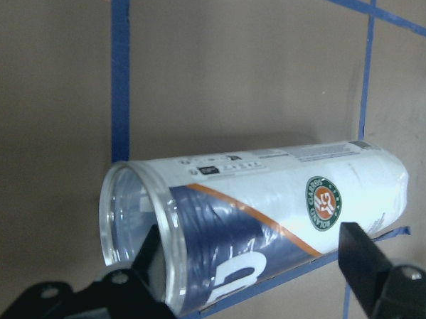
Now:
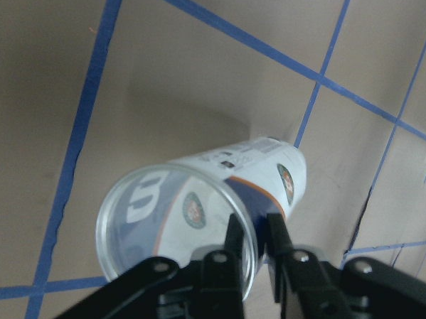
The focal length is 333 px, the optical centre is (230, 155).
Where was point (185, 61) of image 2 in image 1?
[222, 18]
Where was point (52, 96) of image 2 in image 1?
[77, 96]
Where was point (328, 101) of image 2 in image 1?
[386, 37]
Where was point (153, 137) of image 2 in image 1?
[208, 122]
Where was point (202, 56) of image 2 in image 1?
[239, 8]
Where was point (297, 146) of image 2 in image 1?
[365, 98]
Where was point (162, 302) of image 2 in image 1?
on the gripper
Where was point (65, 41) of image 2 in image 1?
[74, 19]
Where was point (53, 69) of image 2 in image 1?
[69, 59]
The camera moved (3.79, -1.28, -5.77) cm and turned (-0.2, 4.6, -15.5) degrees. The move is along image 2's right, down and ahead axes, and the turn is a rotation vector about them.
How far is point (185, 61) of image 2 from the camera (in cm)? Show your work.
Match in image 1: (222, 18)
Lens distortion: small
Corrected for the turn = (222, 18) rotated by (0.2, -4.6, 15.5) degrees = (233, 16)
Shift in x = 233 - 185 = 48 px
Pixels from centre = 233 - 230 = 3 px
Depth = (focal length · move right - pixels from centre · move ahead) / shift = (333 · 3.79 - 3 · (-5.77)) / 48 = (1262.07 - (-17.31)) / 48 = 1279.38 / 48 = 26.7 cm
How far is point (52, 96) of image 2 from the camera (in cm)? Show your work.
Match in image 1: (77, 96)
Lens distortion: small
Corrected for the turn = (77, 96) rotated by (0.2, -4.6, 15.5) degrees = (66, 48)
Shift in y = 48 - 96 = -48 px
Pixels from centre = 48 - 155 = -107 px
Depth = (focal length · move down - pixels from centre · move ahead) / shift = (333 · (-1.28) - (-107) · (-5.77)) / (-48) = (-426.24 - 617.39) / (-48) = -1043.63 / (-48) = 21.7 cm
